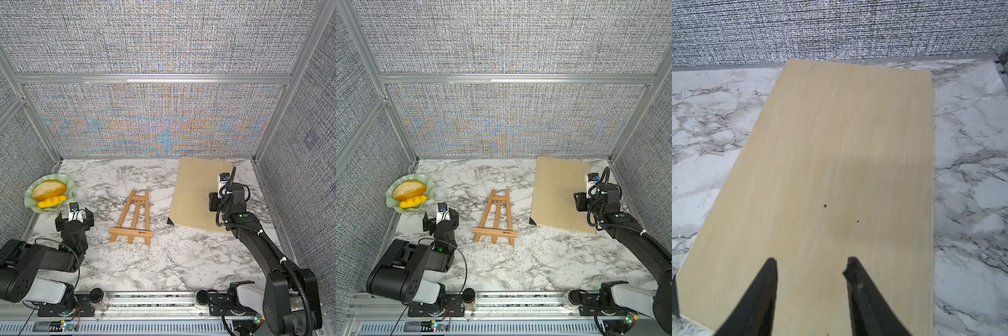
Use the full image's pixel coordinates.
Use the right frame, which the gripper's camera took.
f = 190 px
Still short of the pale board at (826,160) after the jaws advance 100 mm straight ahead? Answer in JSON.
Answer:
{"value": true}
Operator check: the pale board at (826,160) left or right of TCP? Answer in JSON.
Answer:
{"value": "right"}
